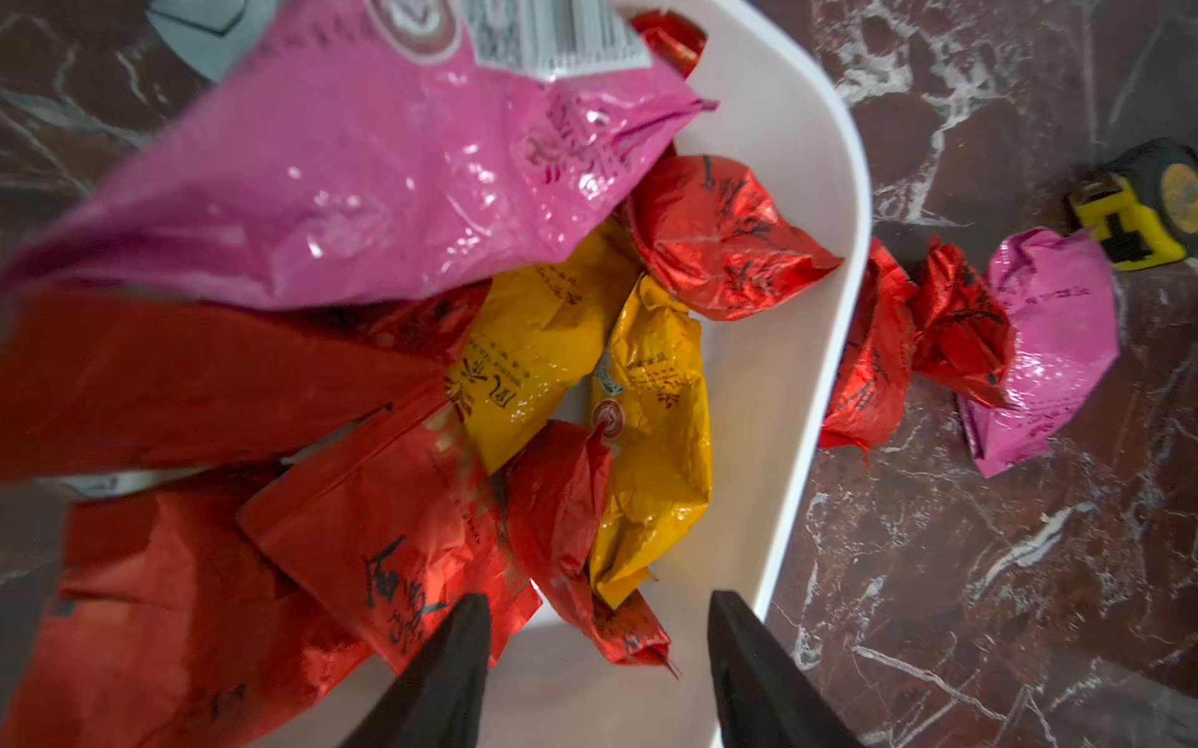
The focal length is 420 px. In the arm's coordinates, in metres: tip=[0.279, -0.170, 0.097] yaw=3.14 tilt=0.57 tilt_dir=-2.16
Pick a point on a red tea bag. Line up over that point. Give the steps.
Red tea bag: pixel (626, 637)
Going straight down, the gripper lands at: (568, 562)
Gap right in the image: about 0.017 m
Gap up in the image: about -0.022 m
Image right, in the arm's axes = (cos(yaw), sin(yaw)) = (cos(3.14), sin(3.14)) = (-1.000, 0.002)
Image up, in the arm's axes = (-sin(yaw), cos(yaw)) = (-0.002, -1.000)
Move = gap right * image right + gap up * image up = 0.017 * (-1.000, 0.002) + (-0.022) * (-0.002, -1.000) = (-0.017, 0.022) m
Goal = tip + move = (0.279, -0.170) + (-0.017, 0.022) = (0.262, -0.148) m
Distance to move = sqrt((-0.017)^2 + 0.022^2) = 0.028 m
Lined up before moving (within 0.02 m)? 0.028 >= 0.02, so no
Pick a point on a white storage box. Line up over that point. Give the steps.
White storage box: pixel (800, 310)
Going straight down, the gripper lands at: (568, 562)
Gap right in the image: about 0.088 m
Gap up in the image: about 0.071 m
Image right, in the arm's axes = (cos(yaw), sin(yaw)) = (cos(3.14), sin(3.14)) = (-1.000, 0.002)
Image up, in the arm's axes = (-sin(yaw), cos(yaw)) = (-0.002, -1.000)
Move = gap right * image right + gap up * image up = 0.088 * (-1.000, 0.002) + 0.071 * (-0.002, -1.000) = (-0.088, -0.071) m
Goal = tip + move = (0.279, -0.170) + (-0.088, -0.071) = (0.191, -0.241) m
Distance to move = sqrt((-0.088)^2 + (-0.071)^2) = 0.113 m
Lined up before moving (within 0.02 m)? 0.113 >= 0.02, so no
